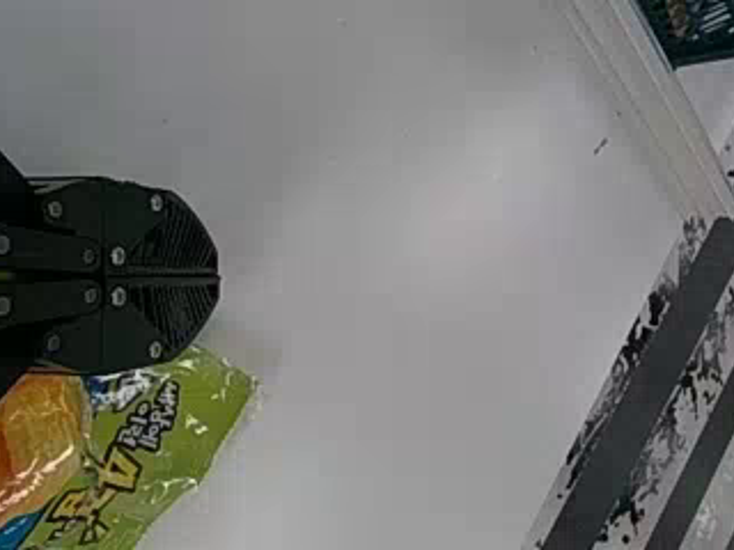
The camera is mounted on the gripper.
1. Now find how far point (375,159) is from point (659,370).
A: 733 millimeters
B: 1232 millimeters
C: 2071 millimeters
C
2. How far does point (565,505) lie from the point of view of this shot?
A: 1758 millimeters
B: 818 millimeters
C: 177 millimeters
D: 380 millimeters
A
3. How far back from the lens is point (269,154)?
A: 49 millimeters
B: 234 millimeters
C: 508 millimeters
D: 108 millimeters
B
